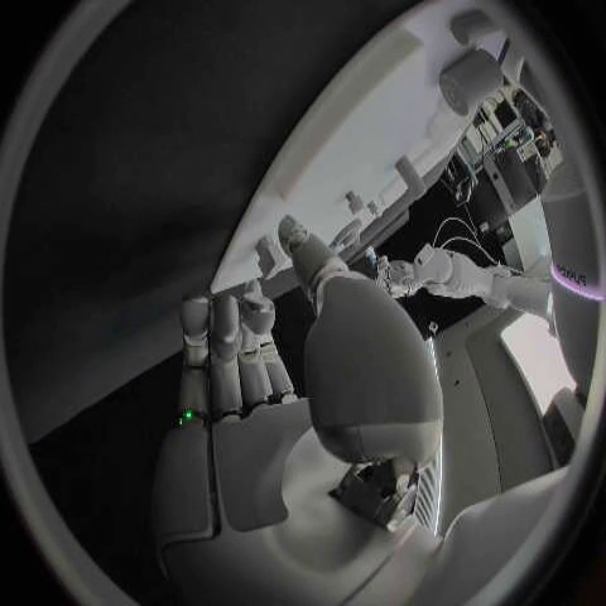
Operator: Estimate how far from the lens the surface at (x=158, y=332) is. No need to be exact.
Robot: It's roughly 6 inches from the lens.
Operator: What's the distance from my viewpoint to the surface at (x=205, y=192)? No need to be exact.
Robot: Depth: 3 inches.
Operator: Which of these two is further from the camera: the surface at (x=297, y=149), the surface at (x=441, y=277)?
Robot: The surface at (x=441, y=277) is further.
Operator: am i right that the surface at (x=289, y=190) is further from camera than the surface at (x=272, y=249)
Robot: No
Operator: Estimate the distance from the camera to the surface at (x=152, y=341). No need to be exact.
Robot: Depth: 6 inches.
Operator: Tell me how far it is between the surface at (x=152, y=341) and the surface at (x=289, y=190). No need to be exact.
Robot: About 8 inches, straight-line.
